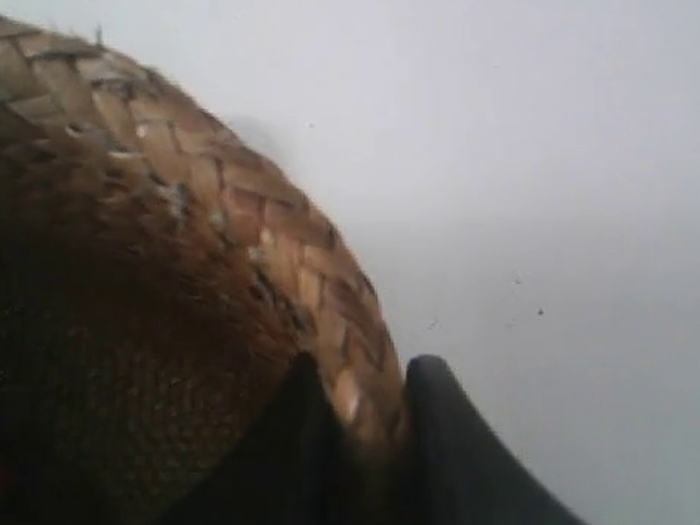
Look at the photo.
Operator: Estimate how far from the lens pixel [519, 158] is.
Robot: Close to 0.411 m.
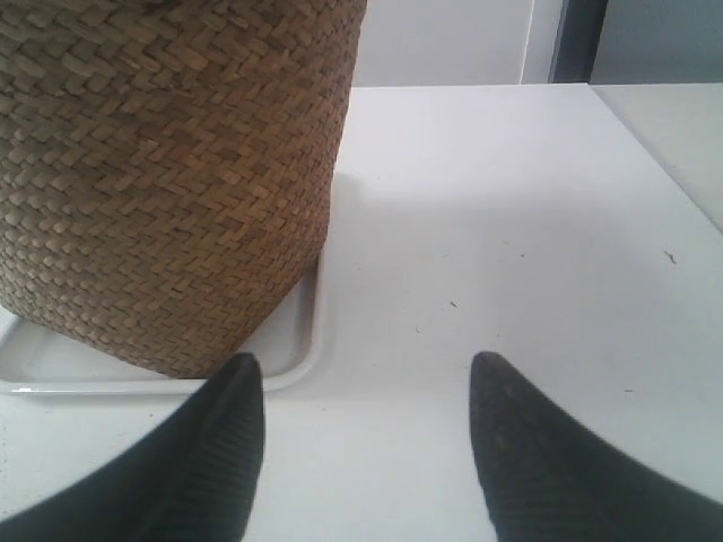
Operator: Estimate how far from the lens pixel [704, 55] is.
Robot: Close to 0.996 m.
